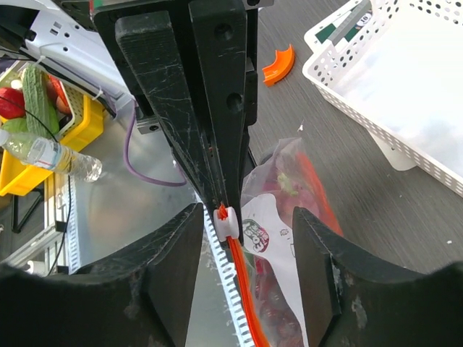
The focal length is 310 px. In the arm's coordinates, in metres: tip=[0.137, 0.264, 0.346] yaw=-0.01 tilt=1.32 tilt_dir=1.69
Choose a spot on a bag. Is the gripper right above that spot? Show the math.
Bag: at (268, 240)
Going straight down, the gripper lands at: (363, 273)
Error right in the image ~ -0.015 m
Error up in the image ~ -0.002 m
Image right, in the arm's axes = (cos(yaw), sin(yaw)) = (cos(-0.01), sin(-0.01)) = (1.000, -0.010)
Image up, in the arm's axes = (-sin(yaw), cos(yaw)) = (0.010, 1.000)
Move = error right * image right + error up * image up = -0.015 * (1.000, -0.010) + (-0.002) * (0.010, 1.000) = (-0.015, -0.002) m
Goal = tip + move = (0.137, 0.264) + (-0.015, -0.002) = (0.122, 0.262) m
Length of the move = sqrt((-0.015)**2 + (-0.002)**2) = 0.015 m
Lined up (within 0.02 m)? 0.015 < 0.02, so yes
